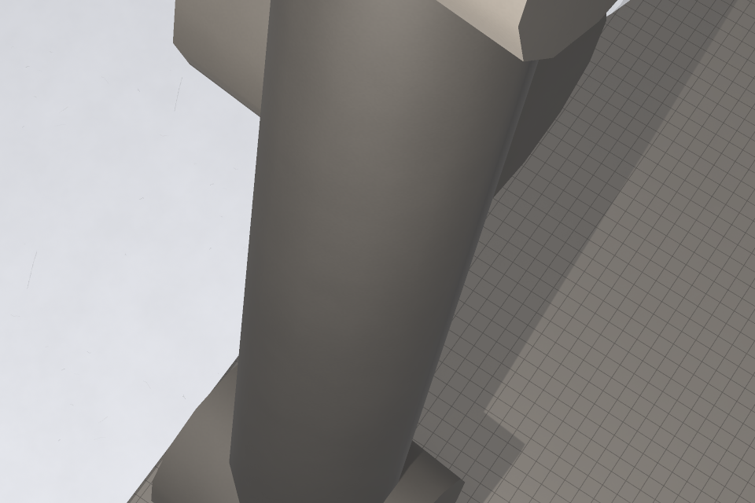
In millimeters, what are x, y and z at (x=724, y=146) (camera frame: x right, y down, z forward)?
(199, -60, 917)

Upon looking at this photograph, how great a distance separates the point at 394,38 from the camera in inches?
14.04

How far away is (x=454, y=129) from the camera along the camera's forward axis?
0.388 metres

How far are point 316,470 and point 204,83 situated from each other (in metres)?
1.414

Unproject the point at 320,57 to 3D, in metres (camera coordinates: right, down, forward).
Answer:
(-0.013, -0.046, 0.376)

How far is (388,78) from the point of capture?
1.212ft

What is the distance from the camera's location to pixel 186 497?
0.653 meters

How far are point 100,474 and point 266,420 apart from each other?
4.066 feet

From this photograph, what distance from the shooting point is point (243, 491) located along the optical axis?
2.058 feet

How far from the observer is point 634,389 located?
0.861 m

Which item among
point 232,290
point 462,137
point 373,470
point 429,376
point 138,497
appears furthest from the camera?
point 232,290

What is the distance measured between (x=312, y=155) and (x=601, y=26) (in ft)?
0.416

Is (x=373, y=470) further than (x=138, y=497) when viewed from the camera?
No

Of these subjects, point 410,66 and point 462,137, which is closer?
point 410,66

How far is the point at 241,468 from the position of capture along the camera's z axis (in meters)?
0.615

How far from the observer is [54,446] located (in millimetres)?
1766

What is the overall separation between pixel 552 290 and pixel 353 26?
0.539m

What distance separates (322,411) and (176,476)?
0.145m

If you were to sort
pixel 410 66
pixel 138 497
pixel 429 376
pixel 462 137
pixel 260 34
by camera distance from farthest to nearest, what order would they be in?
pixel 138 497 → pixel 429 376 → pixel 260 34 → pixel 462 137 → pixel 410 66

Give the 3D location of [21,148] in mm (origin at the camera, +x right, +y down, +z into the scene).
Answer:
(-424, -123, 1907)

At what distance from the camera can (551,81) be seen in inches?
19.03

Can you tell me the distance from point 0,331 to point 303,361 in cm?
137.7
